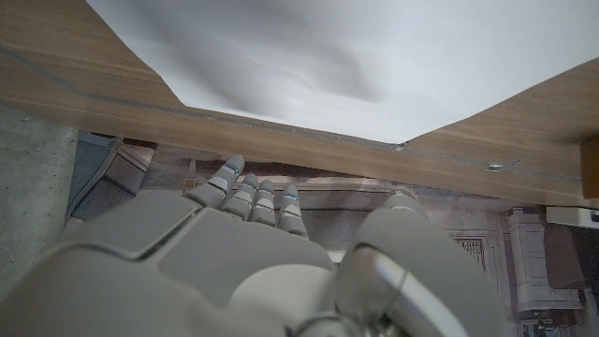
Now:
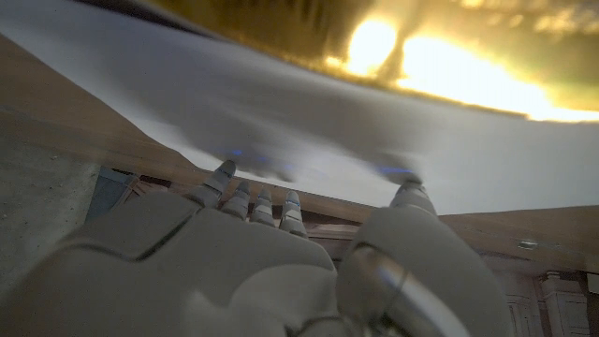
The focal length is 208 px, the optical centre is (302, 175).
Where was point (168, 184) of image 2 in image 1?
[154, 146]
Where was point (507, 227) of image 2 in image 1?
[476, 144]
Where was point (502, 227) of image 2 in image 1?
[472, 145]
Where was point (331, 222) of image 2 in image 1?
[321, 175]
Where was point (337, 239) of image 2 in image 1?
[326, 190]
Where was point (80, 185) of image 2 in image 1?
[59, 151]
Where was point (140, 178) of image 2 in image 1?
[124, 141]
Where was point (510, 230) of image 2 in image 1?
[479, 150]
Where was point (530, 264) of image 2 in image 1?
[499, 202]
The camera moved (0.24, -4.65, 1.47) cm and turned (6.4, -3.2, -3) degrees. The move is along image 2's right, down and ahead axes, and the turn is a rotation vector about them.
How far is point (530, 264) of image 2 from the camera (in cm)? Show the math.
In image 1: (499, 202)
Lens distortion: small, but non-square pixels can throw off triangulation
Estimated depth ≈ 55.5 cm
